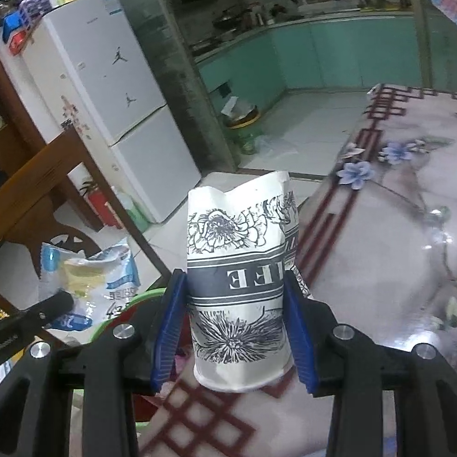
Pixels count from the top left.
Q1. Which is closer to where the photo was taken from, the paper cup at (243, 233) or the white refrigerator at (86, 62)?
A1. The paper cup.

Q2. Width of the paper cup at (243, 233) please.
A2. Approximately 4 cm.

